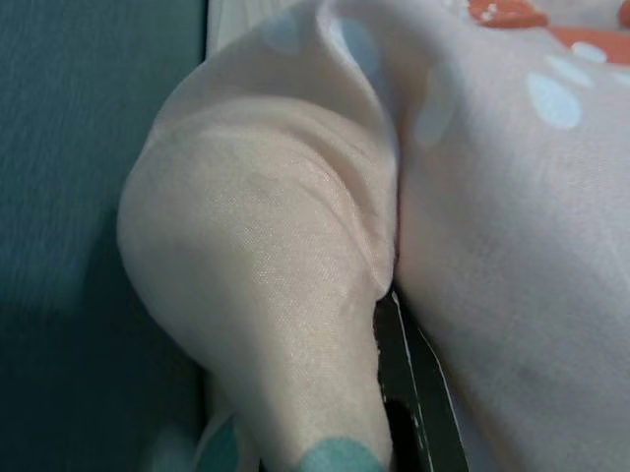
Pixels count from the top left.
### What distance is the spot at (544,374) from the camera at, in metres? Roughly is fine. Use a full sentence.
Relative to the camera, the spot at (544,374) sits at a depth of 0.07 m.

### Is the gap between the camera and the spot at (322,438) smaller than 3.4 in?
yes

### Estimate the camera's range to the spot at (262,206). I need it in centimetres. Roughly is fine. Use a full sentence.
Along the camera's viewing axis, the spot at (262,206) is 7 cm out.

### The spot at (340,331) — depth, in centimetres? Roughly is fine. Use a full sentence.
The z-distance from the camera to the spot at (340,331) is 6 cm.

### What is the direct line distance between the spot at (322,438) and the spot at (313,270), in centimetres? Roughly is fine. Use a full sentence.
The real-world distance between the spot at (322,438) and the spot at (313,270) is approximately 2 cm.

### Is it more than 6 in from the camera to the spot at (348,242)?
no

